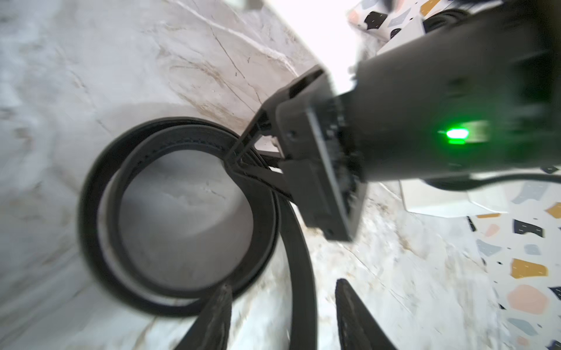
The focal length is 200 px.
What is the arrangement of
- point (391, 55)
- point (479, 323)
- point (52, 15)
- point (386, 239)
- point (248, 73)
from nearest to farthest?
point (391, 55) → point (52, 15) → point (248, 73) → point (386, 239) → point (479, 323)

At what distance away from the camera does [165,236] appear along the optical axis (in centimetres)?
14.0

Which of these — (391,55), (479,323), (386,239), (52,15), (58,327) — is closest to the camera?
(391,55)

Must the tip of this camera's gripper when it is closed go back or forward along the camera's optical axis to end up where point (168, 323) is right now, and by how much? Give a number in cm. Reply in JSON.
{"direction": "forward", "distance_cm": 3.3}

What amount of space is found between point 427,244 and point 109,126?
1.375 feet

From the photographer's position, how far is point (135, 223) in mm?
133

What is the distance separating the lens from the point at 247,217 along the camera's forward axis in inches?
6.84

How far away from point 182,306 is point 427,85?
0.565 feet

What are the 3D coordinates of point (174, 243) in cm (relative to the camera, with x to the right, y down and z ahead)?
(-7.3, 4.1, 14.2)

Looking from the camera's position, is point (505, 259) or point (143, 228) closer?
point (143, 228)

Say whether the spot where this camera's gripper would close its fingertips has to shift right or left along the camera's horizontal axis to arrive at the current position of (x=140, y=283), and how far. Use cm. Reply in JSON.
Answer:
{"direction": "left", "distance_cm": 8.7}

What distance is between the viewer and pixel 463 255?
373mm

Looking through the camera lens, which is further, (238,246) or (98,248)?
(238,246)

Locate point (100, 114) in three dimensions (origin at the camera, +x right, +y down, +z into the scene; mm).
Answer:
(-124, -45, 138)

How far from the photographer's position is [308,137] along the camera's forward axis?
7.0 centimetres

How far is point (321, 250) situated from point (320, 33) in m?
0.180

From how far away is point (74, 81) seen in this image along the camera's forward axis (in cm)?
13.5

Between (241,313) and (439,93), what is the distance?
17.1cm

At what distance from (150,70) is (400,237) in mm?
346

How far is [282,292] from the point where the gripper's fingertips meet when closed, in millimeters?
88

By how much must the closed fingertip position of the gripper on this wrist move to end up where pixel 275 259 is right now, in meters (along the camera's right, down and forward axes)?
(-0.002, 0.015, 0.082)

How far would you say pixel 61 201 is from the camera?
0.117 metres

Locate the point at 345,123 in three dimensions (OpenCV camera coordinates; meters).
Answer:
(0.029, -0.024, 0.084)

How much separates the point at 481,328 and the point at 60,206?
57.6 centimetres

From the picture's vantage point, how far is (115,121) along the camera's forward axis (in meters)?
0.141

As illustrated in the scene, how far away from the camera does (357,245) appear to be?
0.767 feet

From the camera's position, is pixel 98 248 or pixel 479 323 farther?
pixel 479 323
